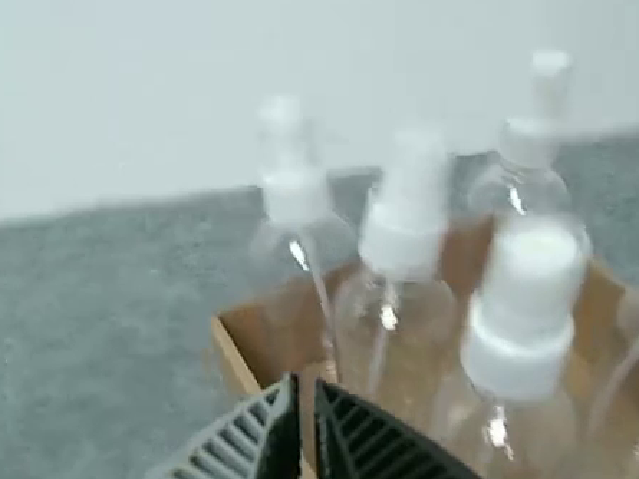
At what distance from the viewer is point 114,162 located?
1.600 feet

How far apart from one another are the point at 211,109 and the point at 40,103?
110 millimetres

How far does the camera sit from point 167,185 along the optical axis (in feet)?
1.659

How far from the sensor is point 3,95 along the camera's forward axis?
17.51 inches

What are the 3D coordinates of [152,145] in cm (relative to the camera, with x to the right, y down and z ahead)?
(-11.9, -6.7, 48.3)

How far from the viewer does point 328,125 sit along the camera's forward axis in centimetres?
49.3

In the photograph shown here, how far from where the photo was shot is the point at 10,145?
0.468 meters

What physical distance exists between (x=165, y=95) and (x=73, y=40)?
6.3cm

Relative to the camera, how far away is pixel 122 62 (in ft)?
1.450

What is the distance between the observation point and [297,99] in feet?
1.564

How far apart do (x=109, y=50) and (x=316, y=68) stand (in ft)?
0.439

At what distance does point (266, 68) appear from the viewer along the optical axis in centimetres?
45.7

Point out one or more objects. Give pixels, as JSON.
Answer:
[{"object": "box wall", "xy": [247, 353]}, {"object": "bottles", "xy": [523, 307]}]

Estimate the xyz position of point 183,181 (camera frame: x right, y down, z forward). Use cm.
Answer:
(-10.3, -4.4, 50.7)
